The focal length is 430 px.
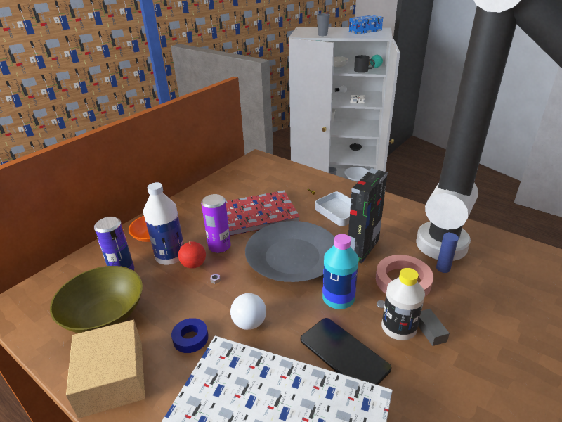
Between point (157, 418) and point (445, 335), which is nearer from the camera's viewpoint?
point (157, 418)

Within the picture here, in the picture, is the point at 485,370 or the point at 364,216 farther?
the point at 364,216

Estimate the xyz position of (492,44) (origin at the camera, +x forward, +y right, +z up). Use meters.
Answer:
(0.709, 0.352, 0.276)

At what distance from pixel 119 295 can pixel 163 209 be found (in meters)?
0.198

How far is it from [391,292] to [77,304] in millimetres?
610

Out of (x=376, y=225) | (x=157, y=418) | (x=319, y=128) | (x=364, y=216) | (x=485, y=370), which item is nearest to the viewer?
(x=157, y=418)

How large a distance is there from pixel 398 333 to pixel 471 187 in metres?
0.338

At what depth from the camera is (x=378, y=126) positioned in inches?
111.32

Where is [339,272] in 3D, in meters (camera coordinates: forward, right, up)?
(0.787, 0.108, -0.113)

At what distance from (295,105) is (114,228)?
6.424ft

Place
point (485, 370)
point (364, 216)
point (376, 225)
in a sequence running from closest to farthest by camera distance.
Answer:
point (485, 370) < point (364, 216) < point (376, 225)

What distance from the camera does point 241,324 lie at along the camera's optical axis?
0.774 metres

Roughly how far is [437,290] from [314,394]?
0.376 m

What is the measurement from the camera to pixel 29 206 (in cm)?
95.5

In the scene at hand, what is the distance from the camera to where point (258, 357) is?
0.695 metres

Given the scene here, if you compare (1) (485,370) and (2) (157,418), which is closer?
(2) (157,418)

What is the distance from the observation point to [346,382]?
0.653 metres

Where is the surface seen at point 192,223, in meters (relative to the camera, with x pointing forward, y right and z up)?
(1.096, -0.227, -0.032)

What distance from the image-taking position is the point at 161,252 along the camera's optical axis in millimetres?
945

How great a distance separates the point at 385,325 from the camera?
0.783 meters

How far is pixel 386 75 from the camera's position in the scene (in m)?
2.475

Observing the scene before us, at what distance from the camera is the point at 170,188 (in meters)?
1.277

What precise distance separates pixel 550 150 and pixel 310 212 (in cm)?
205.3
